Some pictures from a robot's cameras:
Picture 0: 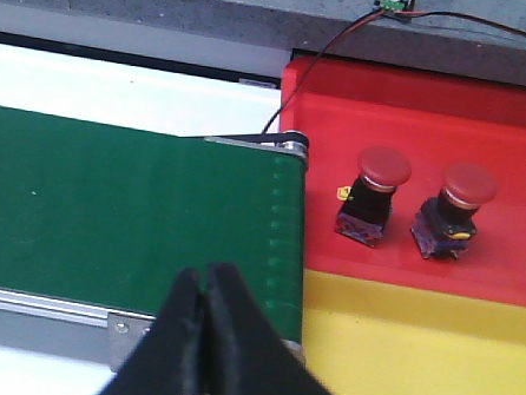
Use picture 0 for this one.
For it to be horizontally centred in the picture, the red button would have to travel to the left.
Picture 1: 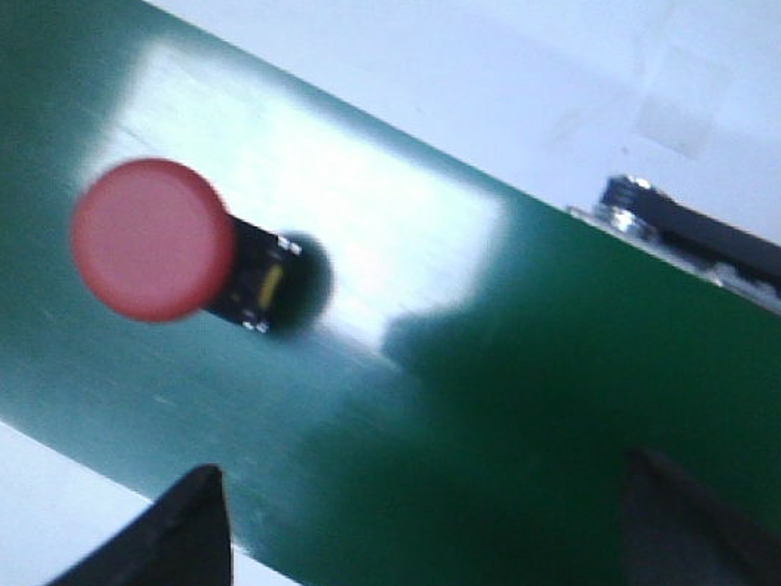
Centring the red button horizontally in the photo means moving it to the right.
